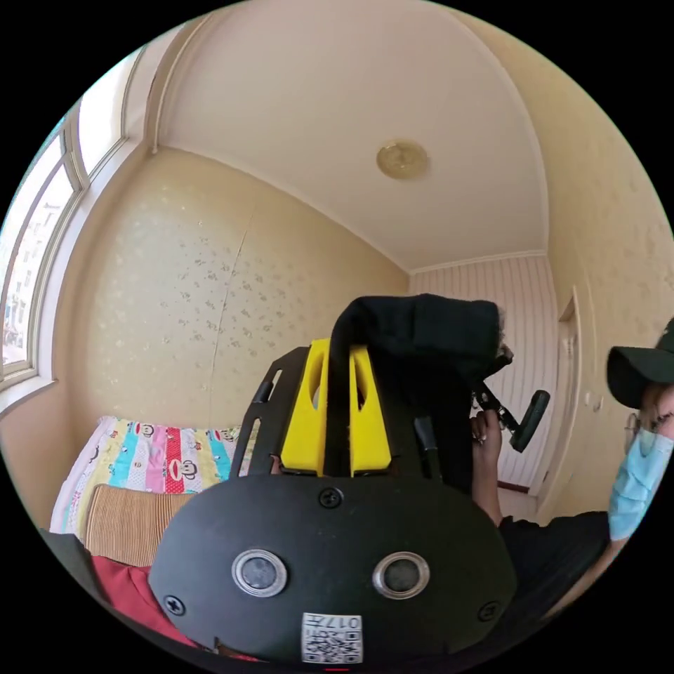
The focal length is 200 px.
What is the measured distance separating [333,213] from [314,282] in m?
0.956

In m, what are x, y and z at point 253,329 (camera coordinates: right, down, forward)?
(-0.750, -0.124, 1.611)

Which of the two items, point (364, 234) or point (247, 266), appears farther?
point (364, 234)

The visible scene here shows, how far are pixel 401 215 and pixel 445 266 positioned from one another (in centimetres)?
126.5

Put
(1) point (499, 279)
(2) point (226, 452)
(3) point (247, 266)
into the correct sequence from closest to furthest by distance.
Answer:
(2) point (226, 452) → (3) point (247, 266) → (1) point (499, 279)

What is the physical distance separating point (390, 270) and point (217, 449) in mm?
3027

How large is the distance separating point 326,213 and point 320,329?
1.390m

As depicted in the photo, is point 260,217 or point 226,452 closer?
point 226,452

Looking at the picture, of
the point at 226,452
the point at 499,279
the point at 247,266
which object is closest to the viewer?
the point at 226,452

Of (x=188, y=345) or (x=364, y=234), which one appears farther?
(x=364, y=234)

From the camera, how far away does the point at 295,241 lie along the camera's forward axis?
183.1cm

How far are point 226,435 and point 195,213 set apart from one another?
1.860 m

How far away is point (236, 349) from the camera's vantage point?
1.519 meters

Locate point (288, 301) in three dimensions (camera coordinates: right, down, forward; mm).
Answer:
(-500, -402, 1818)

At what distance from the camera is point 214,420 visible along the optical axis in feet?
4.517

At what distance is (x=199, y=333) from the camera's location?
4.297ft

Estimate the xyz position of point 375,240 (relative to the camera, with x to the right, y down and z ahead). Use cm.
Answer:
(49.2, -145.1, 254.1)

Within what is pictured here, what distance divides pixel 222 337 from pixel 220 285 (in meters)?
0.425

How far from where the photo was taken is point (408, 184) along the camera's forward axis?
1541 millimetres

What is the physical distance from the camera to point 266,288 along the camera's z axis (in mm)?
1667

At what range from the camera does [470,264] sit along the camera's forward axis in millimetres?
2473

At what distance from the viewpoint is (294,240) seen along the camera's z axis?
5.987 ft

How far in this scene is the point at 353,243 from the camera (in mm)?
2366
